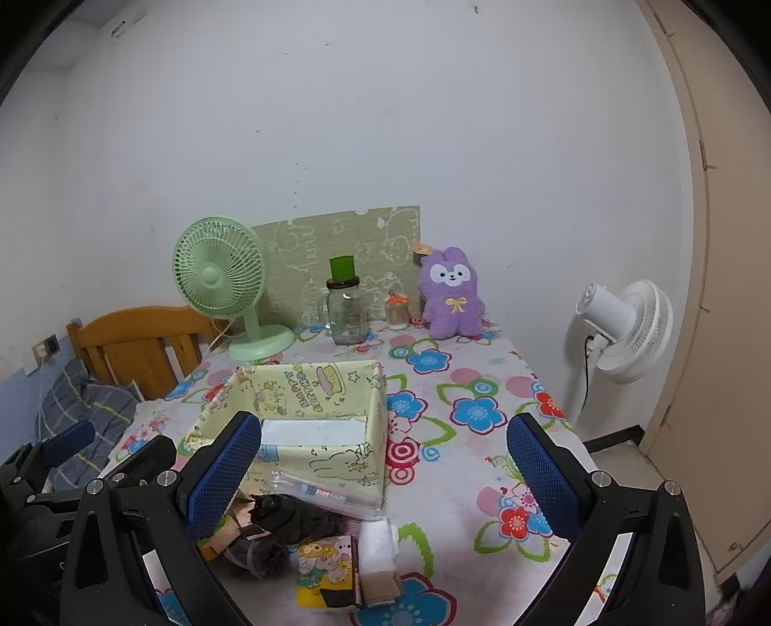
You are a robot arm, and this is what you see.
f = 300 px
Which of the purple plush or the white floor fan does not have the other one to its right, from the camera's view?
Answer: The white floor fan
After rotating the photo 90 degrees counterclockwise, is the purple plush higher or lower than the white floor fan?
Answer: Lower
